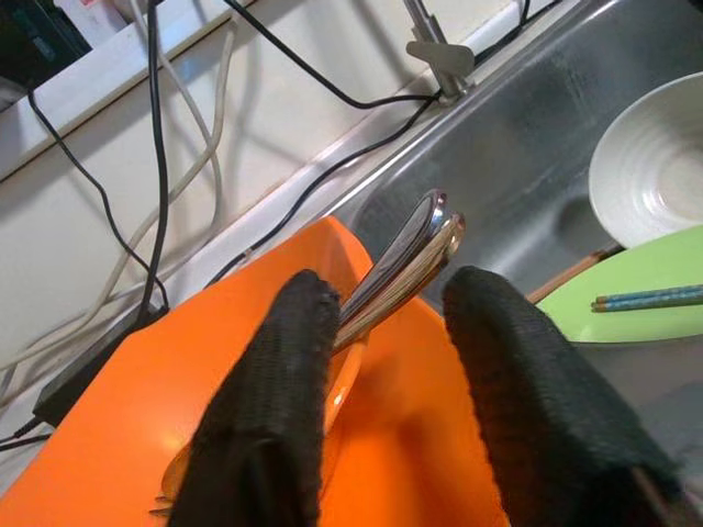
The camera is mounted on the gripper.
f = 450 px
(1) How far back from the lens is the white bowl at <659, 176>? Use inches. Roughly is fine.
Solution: about 16 inches
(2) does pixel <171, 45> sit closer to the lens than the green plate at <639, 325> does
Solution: no
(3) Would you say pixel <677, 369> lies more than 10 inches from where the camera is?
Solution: no
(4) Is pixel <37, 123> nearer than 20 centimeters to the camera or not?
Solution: no
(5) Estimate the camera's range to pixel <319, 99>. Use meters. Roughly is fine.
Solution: about 0.50 meters
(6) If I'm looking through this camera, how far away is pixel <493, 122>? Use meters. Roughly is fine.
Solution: about 0.45 meters
